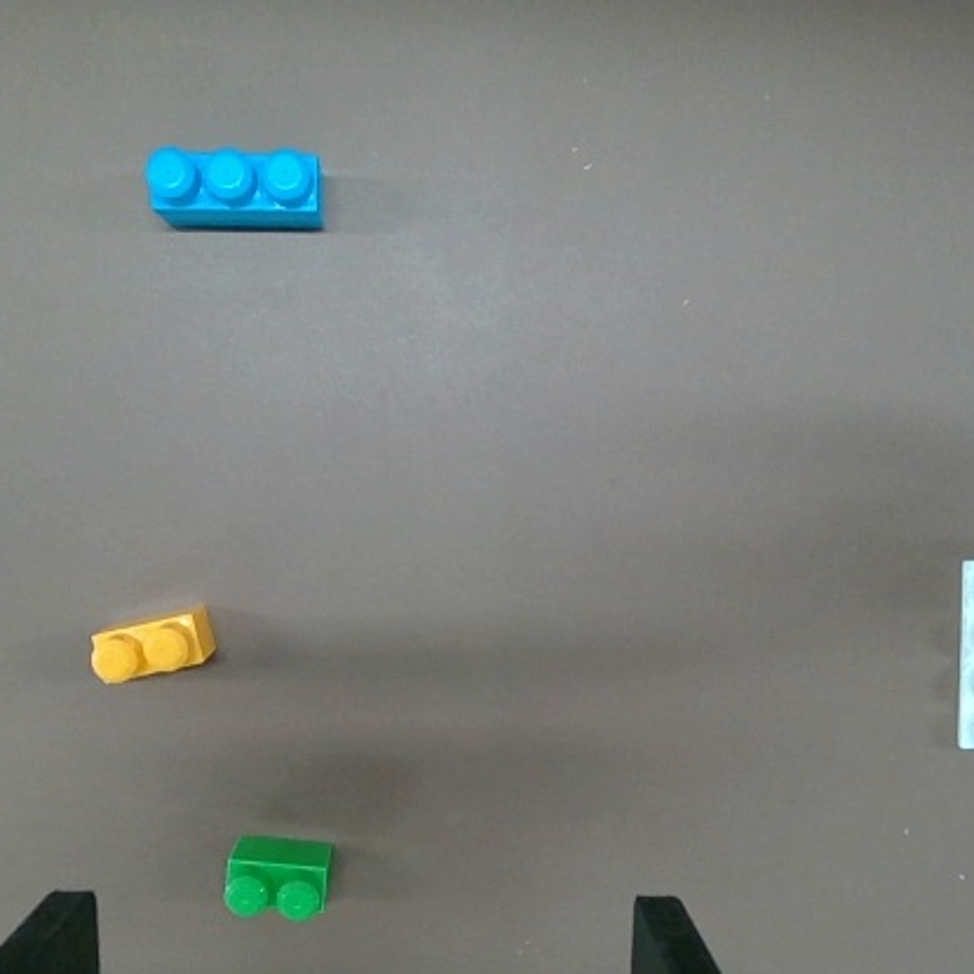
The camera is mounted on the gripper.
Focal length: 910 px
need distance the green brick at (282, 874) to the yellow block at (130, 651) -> 6.6 inches
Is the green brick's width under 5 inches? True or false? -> true
